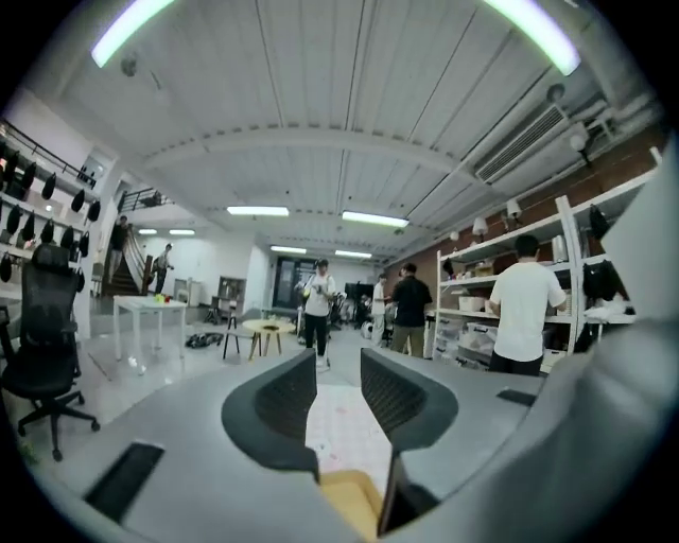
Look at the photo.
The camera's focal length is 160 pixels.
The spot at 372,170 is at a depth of 212 cm.
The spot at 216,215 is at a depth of 355 cm.
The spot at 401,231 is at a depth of 326 cm.
